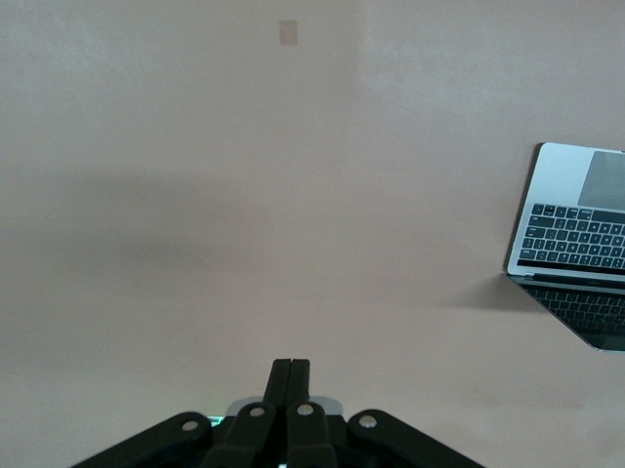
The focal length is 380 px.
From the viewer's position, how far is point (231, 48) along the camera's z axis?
50.1cm

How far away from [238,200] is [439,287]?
1.149 feet

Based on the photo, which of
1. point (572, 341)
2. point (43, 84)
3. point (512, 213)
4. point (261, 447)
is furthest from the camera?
point (572, 341)

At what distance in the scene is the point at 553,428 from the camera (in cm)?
71.8

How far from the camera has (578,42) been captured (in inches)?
20.28

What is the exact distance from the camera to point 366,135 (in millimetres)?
541

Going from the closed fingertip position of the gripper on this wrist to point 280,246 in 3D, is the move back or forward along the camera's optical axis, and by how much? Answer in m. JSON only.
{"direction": "forward", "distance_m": 0.422}

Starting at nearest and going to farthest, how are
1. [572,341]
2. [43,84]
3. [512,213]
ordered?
1. [43,84]
2. [512,213]
3. [572,341]

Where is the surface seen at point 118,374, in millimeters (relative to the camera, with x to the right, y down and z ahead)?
(-338, 235, 644)

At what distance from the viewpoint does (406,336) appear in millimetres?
644

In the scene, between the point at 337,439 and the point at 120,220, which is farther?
the point at 120,220

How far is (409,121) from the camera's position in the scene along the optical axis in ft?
1.76

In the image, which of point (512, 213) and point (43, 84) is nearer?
point (43, 84)

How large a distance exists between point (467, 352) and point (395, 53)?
1.641ft

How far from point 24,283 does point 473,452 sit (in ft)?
2.79

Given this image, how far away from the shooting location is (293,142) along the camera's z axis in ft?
1.77

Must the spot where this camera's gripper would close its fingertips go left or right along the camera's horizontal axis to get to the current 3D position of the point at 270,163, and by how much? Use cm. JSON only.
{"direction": "left", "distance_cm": 5.5}

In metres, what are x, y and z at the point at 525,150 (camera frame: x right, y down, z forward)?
(0.312, -0.130, 0.557)

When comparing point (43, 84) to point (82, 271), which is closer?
point (43, 84)

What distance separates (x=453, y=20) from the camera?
1.645 feet

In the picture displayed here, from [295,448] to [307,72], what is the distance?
503 millimetres

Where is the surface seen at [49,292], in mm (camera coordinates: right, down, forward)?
(-422, 87, 594)

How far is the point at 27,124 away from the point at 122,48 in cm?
17.2

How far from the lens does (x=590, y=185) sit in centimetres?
57.1

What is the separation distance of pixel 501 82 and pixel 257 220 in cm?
40.1

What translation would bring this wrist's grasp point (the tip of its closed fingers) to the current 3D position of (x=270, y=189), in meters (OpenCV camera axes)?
(-0.057, -0.134, 0.395)

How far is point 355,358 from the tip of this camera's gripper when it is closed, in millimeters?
516
